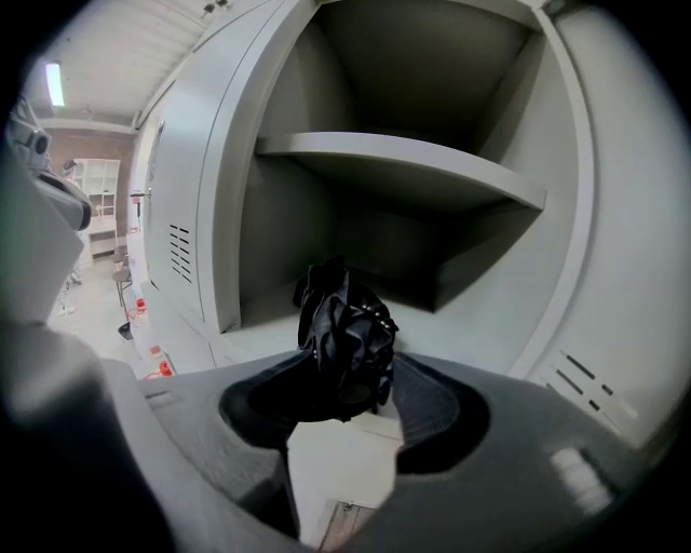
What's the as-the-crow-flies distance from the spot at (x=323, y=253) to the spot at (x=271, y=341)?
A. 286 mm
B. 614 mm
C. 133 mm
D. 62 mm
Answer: A
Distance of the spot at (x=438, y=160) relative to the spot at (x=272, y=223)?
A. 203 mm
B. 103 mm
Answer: A
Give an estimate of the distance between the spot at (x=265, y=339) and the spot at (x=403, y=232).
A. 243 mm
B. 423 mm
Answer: B
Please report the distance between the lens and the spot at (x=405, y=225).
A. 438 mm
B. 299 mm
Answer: A
